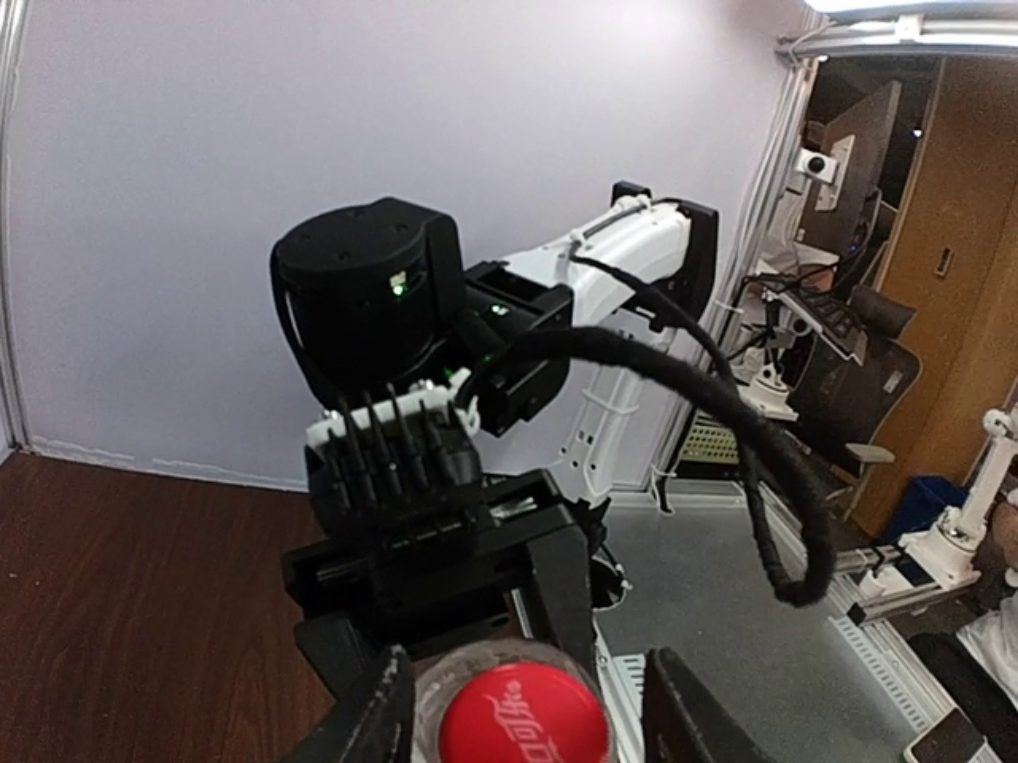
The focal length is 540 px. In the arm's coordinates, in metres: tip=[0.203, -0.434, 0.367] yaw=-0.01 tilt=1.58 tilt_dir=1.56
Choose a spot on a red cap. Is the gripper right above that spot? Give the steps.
Red cap: pixel (525, 711)
Going straight down, the gripper lands at: (528, 675)
Error right in the image ≈ -0.002 m
Error up in the image ≈ -0.011 m
Image right, in the arm's axes = (cos(yaw), sin(yaw)) = (cos(-0.01), sin(-0.01)) = (1.000, -0.010)
Image up, in the arm's axes = (-sin(yaw), cos(yaw)) = (0.010, 1.000)
Move = error right * image right + error up * image up = -0.002 * (1.000, -0.010) + (-0.011) * (0.010, 1.000) = (-0.002, -0.011) m
New position = tip + move = (0.203, -0.434) + (-0.002, -0.011) = (0.201, -0.445) m
Distance to move = sqrt((-0.002)^2 + (-0.011)^2) = 0.011 m
Lined up (within 0.02 m)? 0.011 < 0.02, so yes
